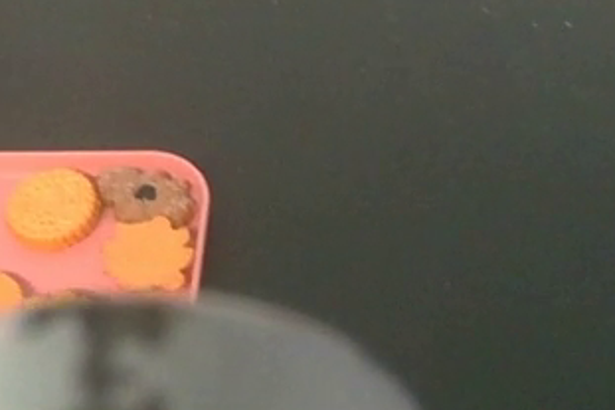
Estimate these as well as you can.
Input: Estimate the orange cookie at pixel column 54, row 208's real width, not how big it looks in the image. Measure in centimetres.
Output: 4.6
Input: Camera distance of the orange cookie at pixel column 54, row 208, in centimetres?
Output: 42.2
